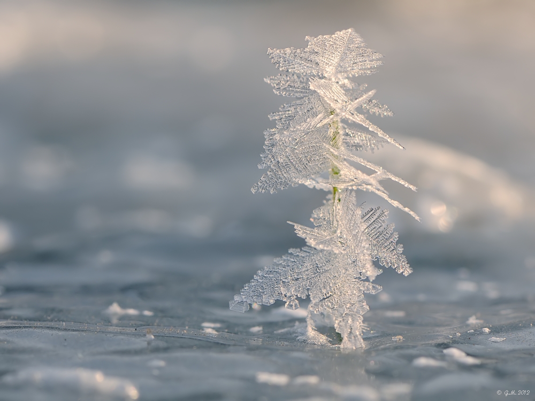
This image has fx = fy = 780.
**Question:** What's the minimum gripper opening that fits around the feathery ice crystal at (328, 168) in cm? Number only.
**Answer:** 2.5

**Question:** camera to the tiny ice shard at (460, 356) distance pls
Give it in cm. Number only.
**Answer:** 11.7

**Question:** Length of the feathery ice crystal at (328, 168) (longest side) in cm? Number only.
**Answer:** 4.8

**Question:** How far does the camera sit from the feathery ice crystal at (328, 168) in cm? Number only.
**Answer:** 12.4

